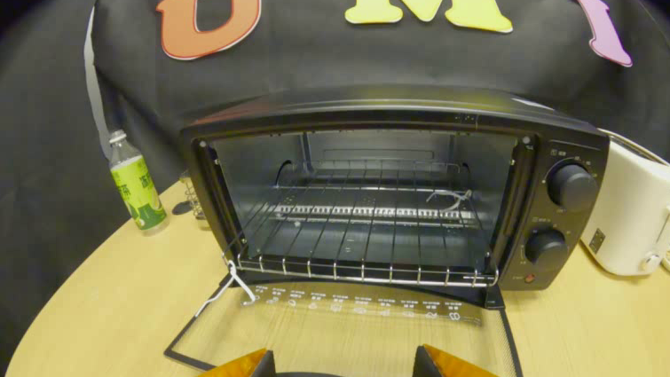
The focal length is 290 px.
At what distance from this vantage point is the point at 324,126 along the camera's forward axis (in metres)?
0.19

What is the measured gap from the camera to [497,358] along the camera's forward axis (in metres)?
0.16

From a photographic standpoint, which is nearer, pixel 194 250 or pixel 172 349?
pixel 172 349

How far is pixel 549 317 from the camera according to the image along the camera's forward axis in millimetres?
191

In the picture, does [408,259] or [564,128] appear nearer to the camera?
[564,128]

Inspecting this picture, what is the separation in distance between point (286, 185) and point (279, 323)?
205 millimetres

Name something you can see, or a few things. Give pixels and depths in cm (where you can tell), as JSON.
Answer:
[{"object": "tabletop", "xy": [625, 352]}, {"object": "toaster oven", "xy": [393, 201], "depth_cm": 34.3}]

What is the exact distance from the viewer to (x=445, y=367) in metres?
0.10

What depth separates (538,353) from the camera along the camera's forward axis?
0.515 feet

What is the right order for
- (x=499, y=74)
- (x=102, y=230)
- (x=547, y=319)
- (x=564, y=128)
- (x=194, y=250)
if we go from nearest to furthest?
(x=564, y=128), (x=547, y=319), (x=194, y=250), (x=499, y=74), (x=102, y=230)

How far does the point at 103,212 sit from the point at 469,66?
0.98 metres

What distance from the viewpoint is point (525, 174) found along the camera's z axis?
0.17 metres

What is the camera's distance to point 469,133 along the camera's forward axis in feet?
0.56

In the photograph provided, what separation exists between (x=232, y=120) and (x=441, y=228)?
235 millimetres

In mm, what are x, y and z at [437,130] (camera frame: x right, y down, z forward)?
(63, -44, 174)

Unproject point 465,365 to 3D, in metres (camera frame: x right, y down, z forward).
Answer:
(0.059, 0.088, 0.096)

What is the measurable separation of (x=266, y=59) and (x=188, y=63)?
7.83 inches

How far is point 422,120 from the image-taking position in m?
0.17
